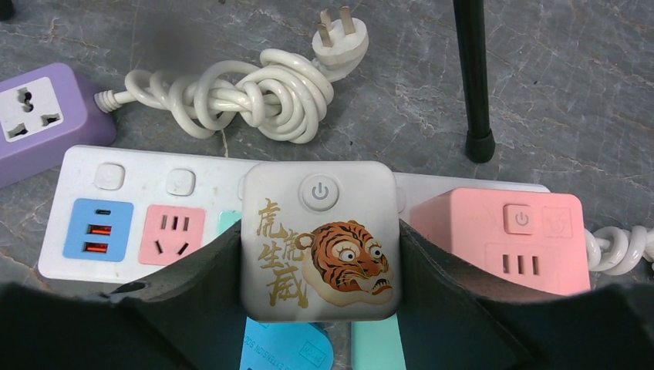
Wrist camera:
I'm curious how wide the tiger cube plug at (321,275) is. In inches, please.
roughly 2.1 in
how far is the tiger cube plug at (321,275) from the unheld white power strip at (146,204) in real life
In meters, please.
roughly 0.132 m
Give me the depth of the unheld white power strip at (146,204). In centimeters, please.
roughly 19.2 cm
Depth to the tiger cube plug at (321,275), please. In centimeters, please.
roughly 11.0 cm
